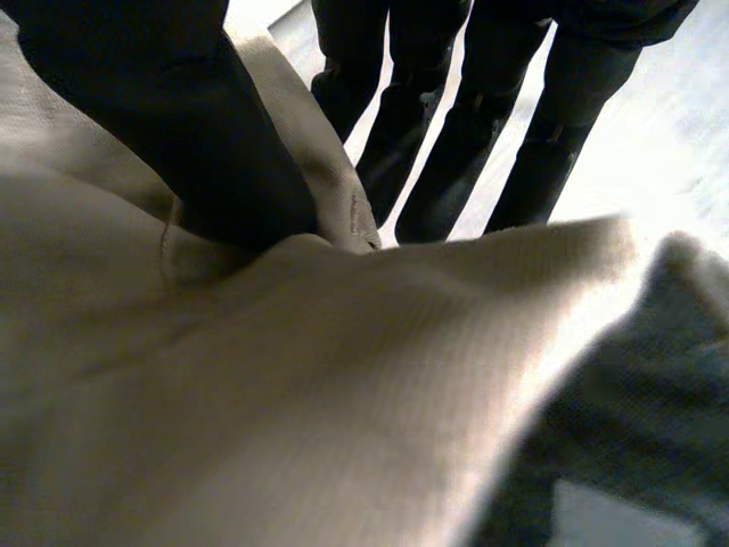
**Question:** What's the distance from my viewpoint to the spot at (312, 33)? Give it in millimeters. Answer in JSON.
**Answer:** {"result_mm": 963}

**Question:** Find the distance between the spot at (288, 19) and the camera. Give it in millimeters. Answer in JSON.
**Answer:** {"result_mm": 972}

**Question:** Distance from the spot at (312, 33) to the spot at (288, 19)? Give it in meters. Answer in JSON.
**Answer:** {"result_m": 0.065}

